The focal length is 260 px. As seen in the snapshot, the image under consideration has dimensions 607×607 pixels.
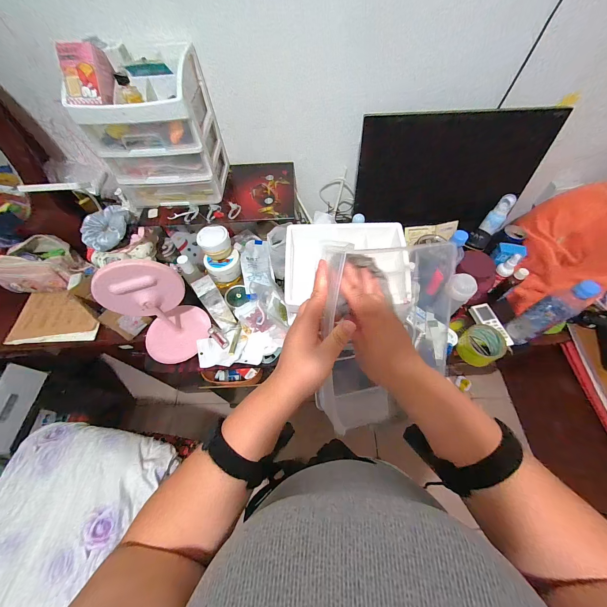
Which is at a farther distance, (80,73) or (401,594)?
(80,73)

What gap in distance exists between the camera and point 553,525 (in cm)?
21.6

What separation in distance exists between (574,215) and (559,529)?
2.625ft

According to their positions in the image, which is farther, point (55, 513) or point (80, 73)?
point (55, 513)

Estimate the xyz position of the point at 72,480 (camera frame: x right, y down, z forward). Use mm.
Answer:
(-526, 404, 599)

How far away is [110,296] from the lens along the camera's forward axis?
0.54 meters

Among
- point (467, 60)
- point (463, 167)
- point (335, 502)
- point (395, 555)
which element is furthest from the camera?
point (463, 167)

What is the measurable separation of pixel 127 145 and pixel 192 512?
70.4 centimetres

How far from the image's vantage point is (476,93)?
2.223 ft

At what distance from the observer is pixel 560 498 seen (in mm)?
229

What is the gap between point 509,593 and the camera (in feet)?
0.52

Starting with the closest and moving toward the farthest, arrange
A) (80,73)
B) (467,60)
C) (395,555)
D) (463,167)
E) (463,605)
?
(463,605) → (395,555) → (80,73) → (467,60) → (463,167)

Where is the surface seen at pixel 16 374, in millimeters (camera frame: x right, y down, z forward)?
(-871, 215, 798)

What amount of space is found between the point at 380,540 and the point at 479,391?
1373 millimetres

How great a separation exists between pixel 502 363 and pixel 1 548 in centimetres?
182.2

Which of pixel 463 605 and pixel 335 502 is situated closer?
pixel 463 605

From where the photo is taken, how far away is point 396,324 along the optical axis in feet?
0.93

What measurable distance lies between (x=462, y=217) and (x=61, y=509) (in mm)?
1329

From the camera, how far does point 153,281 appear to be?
0.57 m

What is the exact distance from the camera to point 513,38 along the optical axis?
0.59 meters

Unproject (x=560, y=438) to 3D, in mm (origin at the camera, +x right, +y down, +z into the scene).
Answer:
(1026, 537, 1050)

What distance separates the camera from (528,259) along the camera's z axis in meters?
0.76

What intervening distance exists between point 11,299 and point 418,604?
148.5 centimetres
